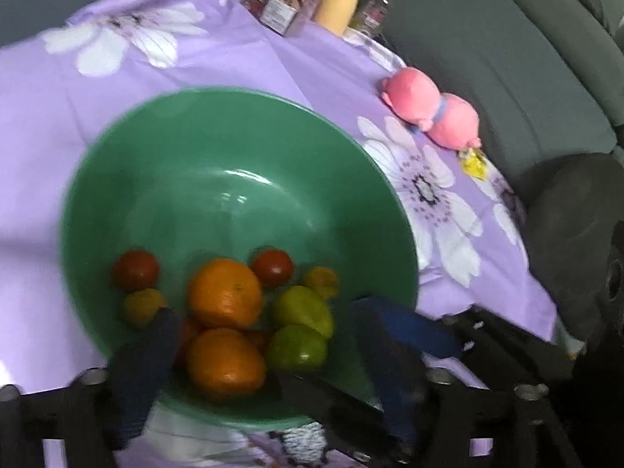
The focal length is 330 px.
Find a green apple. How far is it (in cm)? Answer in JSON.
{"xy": [298, 347], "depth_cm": 16.9}
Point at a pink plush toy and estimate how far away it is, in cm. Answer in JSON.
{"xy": [431, 111], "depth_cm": 42.6}
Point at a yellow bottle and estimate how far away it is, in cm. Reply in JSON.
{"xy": [341, 5], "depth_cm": 49.8}
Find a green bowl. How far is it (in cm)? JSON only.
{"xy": [220, 140], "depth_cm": 23.2}
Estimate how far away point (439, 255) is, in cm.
32.7
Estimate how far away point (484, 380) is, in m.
0.114
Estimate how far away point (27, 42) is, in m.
0.271
